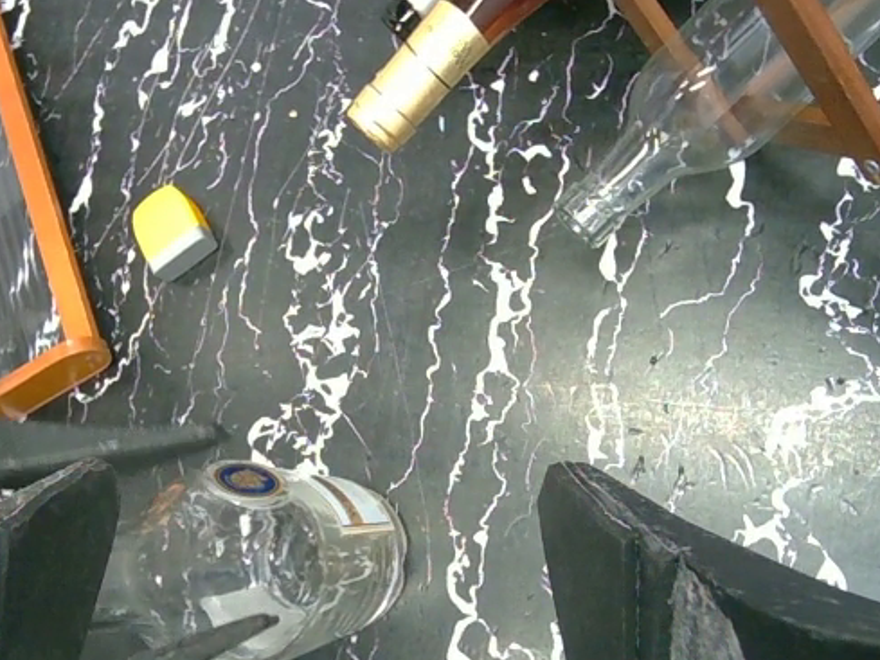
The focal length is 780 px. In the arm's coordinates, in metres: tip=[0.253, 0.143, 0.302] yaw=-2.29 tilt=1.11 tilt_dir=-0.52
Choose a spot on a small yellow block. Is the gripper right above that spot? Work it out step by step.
Small yellow block: pixel (175, 241)
Where the gripper would land: (552, 518)
Offset right in the image: about -0.223 m
Offset up in the image: about 0.178 m
Image right, in the arm's axes = (cos(yaw), sin(yaw)) = (cos(-2.29), sin(-2.29)) = (-0.659, -0.752)
Image up, in the arm's axes = (-sin(yaw), cos(yaw)) = (0.752, -0.659)
Move = offset right * image right + offset up * image up = -0.223 * (-0.659, -0.752) + 0.178 * (0.752, -0.659) = (0.281, 0.050) m
Goal = tip + move = (0.253, 0.143) + (0.281, 0.050) = (0.534, 0.193) m
Distance to move = sqrt(0.281^2 + 0.050^2) = 0.285 m
Lined up (within 0.02 m)? 0.285 >= 0.02, so no
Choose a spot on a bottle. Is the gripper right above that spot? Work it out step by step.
Bottle: pixel (709, 108)
Where the gripper would land: (552, 518)
Offset right in the image: about 0.090 m
Offset up in the image: about 0.169 m
Image right, in the arm's axes = (cos(yaw), sin(yaw)) = (cos(-2.29), sin(-2.29)) = (-0.659, -0.752)
Image up, in the arm's axes = (-sin(yaw), cos(yaw)) = (0.752, -0.659)
Move = offset right * image right + offset up * image up = 0.090 * (-0.659, -0.752) + 0.169 * (0.752, -0.659) = (0.068, -0.179) m
Goal = tip + move = (0.253, 0.143) + (0.068, -0.179) = (0.321, -0.036) m
Distance to move = sqrt(0.068^2 + (-0.179)^2) = 0.191 m
Lined up (within 0.02 m)? 0.191 >= 0.02, so no
